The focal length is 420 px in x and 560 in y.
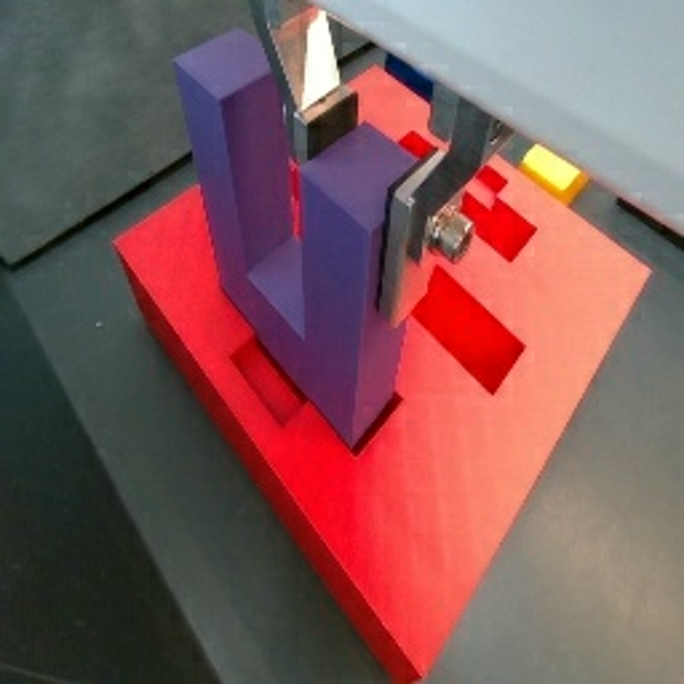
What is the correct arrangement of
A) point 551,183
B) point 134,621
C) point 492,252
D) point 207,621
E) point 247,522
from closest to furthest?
point 134,621
point 207,621
point 247,522
point 492,252
point 551,183

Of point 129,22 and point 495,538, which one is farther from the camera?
point 129,22

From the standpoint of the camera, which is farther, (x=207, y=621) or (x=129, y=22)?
(x=129, y=22)

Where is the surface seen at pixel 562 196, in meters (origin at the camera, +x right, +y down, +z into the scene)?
(0.175, -0.086, 0.318)

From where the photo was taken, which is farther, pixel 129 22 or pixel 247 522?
pixel 129 22

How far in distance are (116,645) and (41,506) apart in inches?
2.08

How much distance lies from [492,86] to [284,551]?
197 mm

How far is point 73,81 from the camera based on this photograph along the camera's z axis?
0.30 metres

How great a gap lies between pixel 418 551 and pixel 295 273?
0.350ft

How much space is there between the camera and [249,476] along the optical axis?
0.24 m

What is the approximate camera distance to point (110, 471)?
0.773 feet

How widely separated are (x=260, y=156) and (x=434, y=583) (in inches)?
5.80

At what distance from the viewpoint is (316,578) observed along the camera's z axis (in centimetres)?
21.6

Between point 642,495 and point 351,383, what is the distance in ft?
0.67

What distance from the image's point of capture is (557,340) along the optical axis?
0.741ft

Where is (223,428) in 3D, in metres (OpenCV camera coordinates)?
(-0.063, 0.036, 0.238)

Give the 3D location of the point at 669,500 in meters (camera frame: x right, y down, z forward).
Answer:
(0.198, 0.069, 0.245)

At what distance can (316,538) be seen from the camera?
0.18 metres

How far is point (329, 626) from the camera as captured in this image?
20.7 cm

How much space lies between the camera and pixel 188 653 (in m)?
0.19

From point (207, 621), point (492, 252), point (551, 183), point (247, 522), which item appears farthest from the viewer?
point (551, 183)

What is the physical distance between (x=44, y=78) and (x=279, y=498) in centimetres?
28.3

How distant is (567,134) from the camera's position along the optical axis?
65 mm
